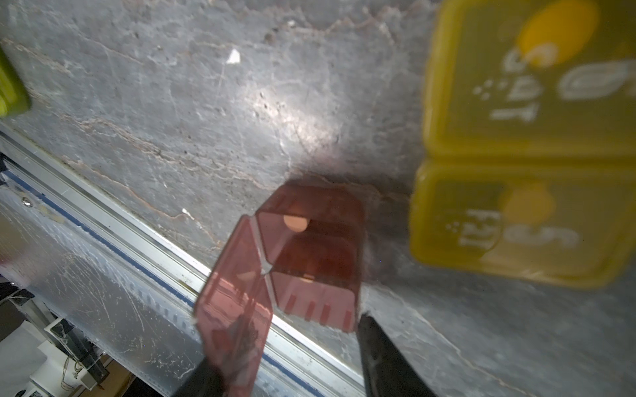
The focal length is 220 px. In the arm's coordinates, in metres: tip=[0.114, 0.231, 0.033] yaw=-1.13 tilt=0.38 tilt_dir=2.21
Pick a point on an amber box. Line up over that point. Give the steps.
Amber box: at (516, 206)
Going straight down, the gripper lands at: (326, 277)
Gap right in the image ≈ 0.047 m
Gap up in the image ≈ 0.066 m
Image right, in the arm's axes = (cos(yaw), sin(yaw)) = (cos(-1.13), sin(-1.13)) = (0.427, -0.904)
Image up, in the arm's axes = (-sin(yaw), cos(yaw)) = (0.904, 0.427)
Move = gap right × image right + gap up × image up = 0.047 × (0.427, -0.904) + 0.066 × (0.904, 0.427) = (0.080, -0.014) m
Target = tip + move = (0.114, 0.231) + (0.080, -0.014) = (0.194, 0.217) m
Length of the move = √(0.080² + (-0.014)²) = 0.081 m
Already lined up (within 0.02 m)? 0.081 ≥ 0.02, so no
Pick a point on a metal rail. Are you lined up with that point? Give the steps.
Metal rail: at (146, 243)
Going straight down, the gripper lands at: (326, 277)
Gap right in the image ≈ -0.147 m
Gap up in the image ≈ -0.028 m (measured parallel to the ground, though from here the point appears above the landing spot)
Image right, in the arm's axes = (cos(yaw), sin(yaw)) = (cos(-1.13), sin(-1.13)) = (0.427, -0.904)
Image up, in the arm's axes = (-sin(yaw), cos(yaw)) = (0.904, 0.427)
Move = gap right × image right + gap up × image up = -0.147 × (0.427, -0.904) + (-0.028) × (0.904, 0.427) = (-0.088, 0.121) m
Target = tip + move = (0.114, 0.231) + (-0.088, 0.121) = (0.026, 0.352) m
Length of the move = √((-0.088)² + 0.121²) = 0.150 m
Lined up (within 0.02 m)? 0.150 ≥ 0.02, so no
